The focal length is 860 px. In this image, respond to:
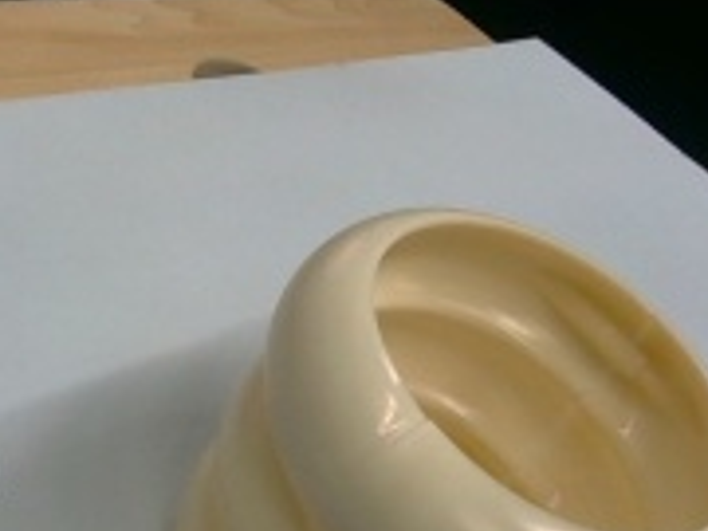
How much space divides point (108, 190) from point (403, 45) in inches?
11.56

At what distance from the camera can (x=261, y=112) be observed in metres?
0.377

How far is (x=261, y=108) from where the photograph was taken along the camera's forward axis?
1.248 ft

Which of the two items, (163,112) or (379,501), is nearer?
(379,501)

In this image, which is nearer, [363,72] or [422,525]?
[422,525]

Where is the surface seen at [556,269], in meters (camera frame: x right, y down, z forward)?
(0.046, 0.001, 0.199)

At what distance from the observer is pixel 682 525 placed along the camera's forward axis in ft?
0.565

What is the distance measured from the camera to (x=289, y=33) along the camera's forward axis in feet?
1.606

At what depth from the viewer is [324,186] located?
354mm

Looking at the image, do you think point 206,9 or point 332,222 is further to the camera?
point 206,9

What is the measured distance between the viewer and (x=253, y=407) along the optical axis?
0.574 ft

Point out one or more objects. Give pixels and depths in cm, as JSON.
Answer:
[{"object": "cream ringed pot", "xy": [470, 477], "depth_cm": 13.4}]

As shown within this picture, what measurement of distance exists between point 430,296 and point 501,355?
0.029 meters

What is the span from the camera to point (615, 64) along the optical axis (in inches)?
36.88

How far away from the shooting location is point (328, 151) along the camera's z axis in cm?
37.6

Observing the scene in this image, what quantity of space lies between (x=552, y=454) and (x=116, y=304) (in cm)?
13.6

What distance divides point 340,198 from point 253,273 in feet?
0.225

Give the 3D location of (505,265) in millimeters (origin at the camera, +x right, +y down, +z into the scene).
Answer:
(35, 0, 199)
